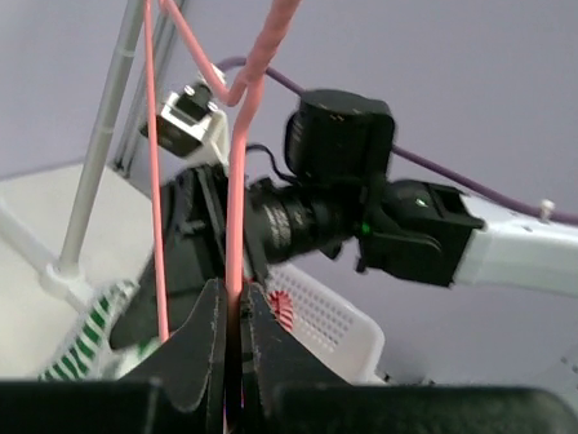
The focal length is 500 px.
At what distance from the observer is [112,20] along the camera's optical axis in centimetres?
81.9

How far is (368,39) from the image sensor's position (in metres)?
0.785

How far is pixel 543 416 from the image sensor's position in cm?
3.4

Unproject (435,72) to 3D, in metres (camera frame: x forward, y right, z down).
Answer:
(0.756, 0.211, -0.209)

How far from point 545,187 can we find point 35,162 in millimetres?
815

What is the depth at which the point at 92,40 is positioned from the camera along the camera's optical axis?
80.6cm

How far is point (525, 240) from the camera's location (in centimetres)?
37.2

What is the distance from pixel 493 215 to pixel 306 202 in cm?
14.0

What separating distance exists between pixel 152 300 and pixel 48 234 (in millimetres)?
542

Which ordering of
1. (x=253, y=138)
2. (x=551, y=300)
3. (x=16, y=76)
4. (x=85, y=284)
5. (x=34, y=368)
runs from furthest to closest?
(x=253, y=138), (x=551, y=300), (x=16, y=76), (x=85, y=284), (x=34, y=368)

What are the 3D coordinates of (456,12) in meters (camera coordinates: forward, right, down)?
(0.724, 0.230, -0.283)

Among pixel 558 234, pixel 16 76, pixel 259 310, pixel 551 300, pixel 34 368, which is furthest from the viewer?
pixel 551 300

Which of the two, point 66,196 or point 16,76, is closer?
point 16,76

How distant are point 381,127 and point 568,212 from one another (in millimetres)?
506

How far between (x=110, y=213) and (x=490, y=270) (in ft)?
2.213

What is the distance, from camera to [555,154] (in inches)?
28.20

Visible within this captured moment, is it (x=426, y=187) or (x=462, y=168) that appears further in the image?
(x=462, y=168)

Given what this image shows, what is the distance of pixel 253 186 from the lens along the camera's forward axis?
1.157 ft

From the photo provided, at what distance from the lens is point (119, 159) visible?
1.052 m

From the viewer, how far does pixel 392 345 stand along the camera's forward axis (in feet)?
2.972

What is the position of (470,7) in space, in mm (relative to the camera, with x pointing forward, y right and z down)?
(714, 246, -286)

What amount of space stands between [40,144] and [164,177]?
0.256 metres

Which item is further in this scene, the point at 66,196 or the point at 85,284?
the point at 66,196
